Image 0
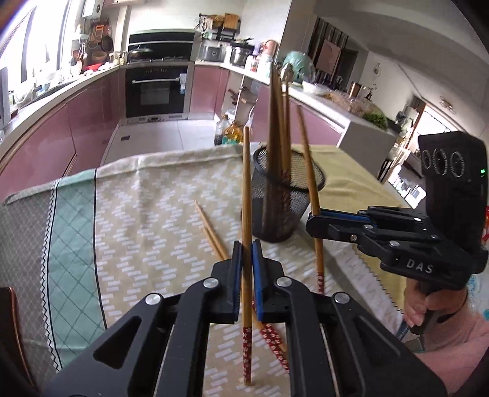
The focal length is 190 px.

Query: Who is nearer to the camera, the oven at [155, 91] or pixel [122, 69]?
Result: pixel [122, 69]
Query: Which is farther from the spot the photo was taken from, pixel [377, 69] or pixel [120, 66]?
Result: pixel [377, 69]
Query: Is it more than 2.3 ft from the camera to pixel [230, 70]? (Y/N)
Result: Y.
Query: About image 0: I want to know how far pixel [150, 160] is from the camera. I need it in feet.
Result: 0.9
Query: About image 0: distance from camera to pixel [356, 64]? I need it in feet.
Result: 9.9
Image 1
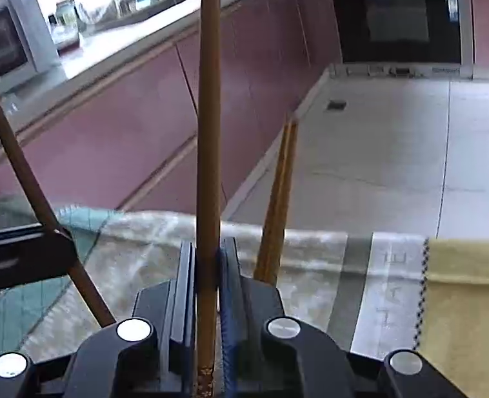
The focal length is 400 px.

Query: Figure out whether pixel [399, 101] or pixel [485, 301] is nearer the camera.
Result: pixel [485, 301]
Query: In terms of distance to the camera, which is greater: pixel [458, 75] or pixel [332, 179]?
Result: pixel [458, 75]
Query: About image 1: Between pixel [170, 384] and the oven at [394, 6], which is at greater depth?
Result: oven at [394, 6]
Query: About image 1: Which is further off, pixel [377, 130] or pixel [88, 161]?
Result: pixel [377, 130]
